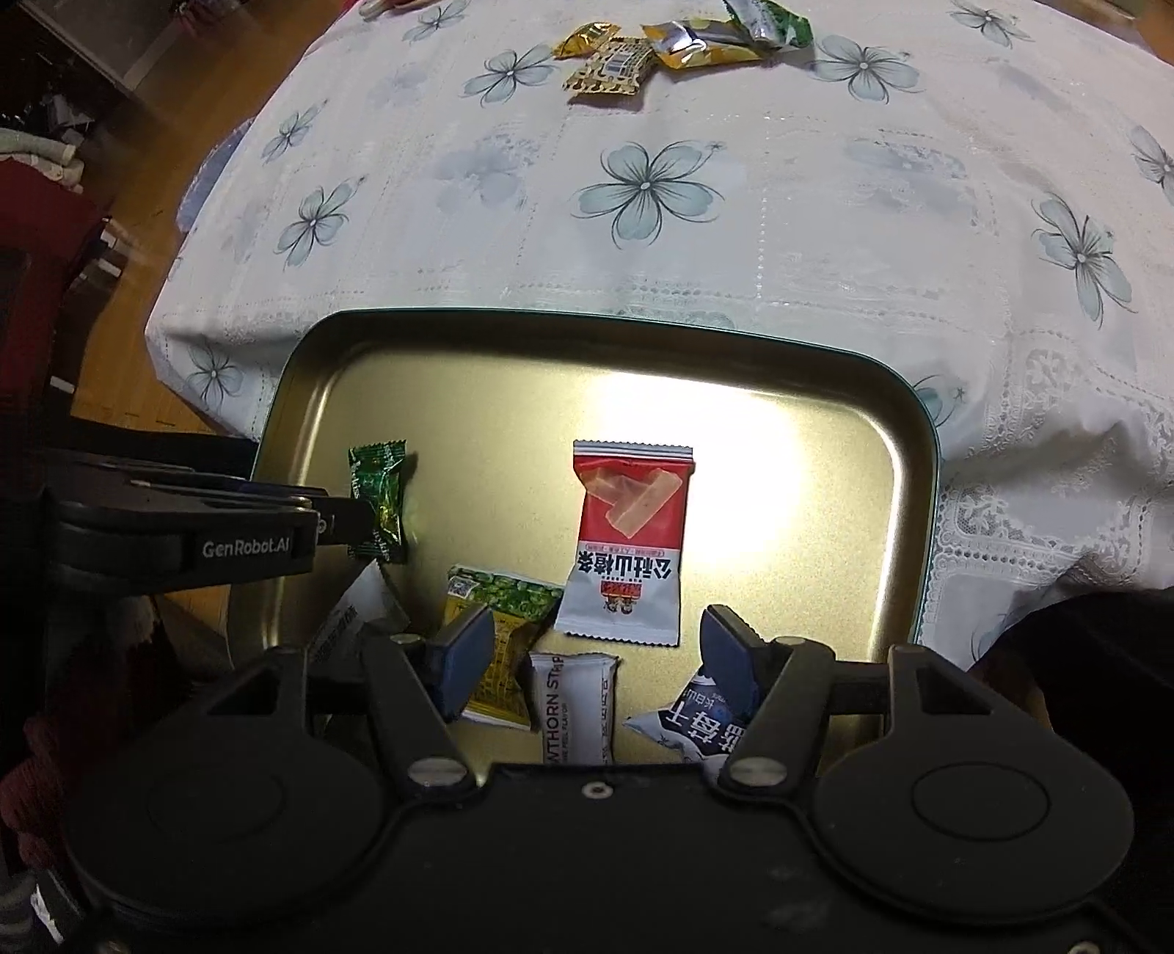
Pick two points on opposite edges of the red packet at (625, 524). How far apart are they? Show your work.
Actual size ≈ 7.8 cm
Opposite edges: (616, 639), (632, 444)
Apparent size = √((632 − 616)² + (639 − 444)²) = 196 px
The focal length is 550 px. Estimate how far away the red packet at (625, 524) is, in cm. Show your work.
Depth = focal length × actual size / apparent size = 550 × 7.8 / 196 = 21.9 cm
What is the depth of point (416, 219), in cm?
30.6
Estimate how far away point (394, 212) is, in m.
0.31
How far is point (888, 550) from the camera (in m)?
0.19
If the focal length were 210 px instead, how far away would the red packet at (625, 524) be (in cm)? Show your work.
Depth = focal length × actual size / apparent size = 210 × 7.8 / 196 = 8.4 cm
